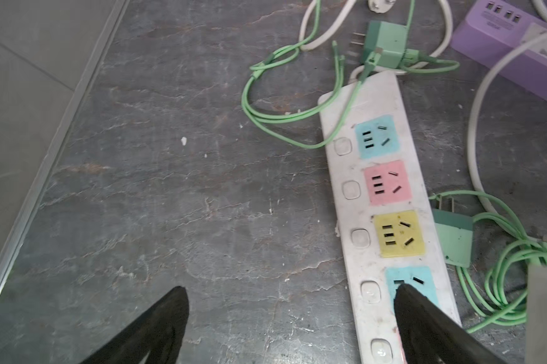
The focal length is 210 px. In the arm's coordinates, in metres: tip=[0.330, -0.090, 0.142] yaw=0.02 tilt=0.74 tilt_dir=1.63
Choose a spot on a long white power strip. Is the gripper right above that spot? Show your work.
Long white power strip: at (392, 253)
Spot straight below the gripper: (294, 269)
Gap right in the image ≈ 0.084 m
Gap up in the image ≈ 0.015 m
Image right, in the arm's axes = (cos(yaw), sin(yaw)) = (cos(0.02), sin(0.02)) = (1.000, 0.020)
Image up, in the arm's axes = (-sin(yaw), cos(yaw)) = (-0.020, 1.000)
Move = gap right · image right + gap up · image up = 0.084 · (1.000, 0.020) + 0.015 · (-0.020, 1.000) = (0.084, 0.017) m
Target = tip + move = (0.330, -0.090) + (0.084, 0.017) = (0.414, -0.073) m
Distance to move = √(0.084² + 0.017²) = 0.086 m
Lined up (within 0.02 m)? 0.086 ≥ 0.02, so no
